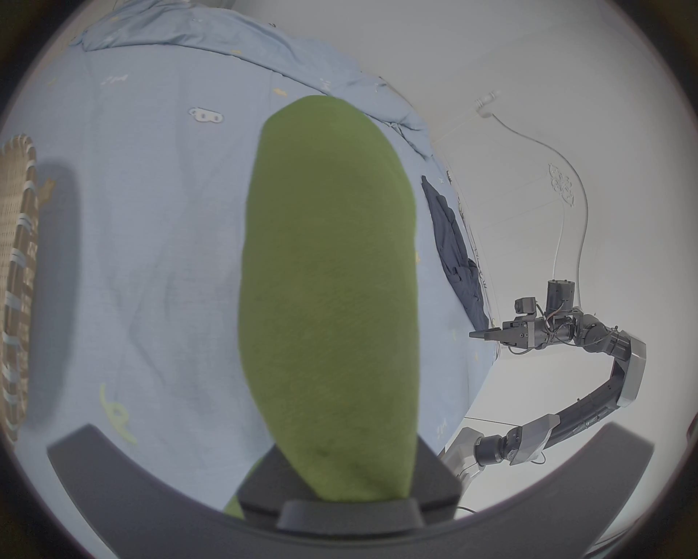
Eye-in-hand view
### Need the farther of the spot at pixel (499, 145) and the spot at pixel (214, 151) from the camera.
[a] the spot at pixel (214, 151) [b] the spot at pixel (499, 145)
[b]

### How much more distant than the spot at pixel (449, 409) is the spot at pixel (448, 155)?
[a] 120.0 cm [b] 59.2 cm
[b]

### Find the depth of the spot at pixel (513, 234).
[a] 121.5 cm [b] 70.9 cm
[b]

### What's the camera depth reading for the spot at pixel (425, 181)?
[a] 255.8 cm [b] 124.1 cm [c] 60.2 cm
[c]

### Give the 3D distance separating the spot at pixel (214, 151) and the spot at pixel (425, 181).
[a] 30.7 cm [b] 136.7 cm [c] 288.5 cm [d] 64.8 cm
[d]

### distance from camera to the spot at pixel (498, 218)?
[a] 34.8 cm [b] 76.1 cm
[b]

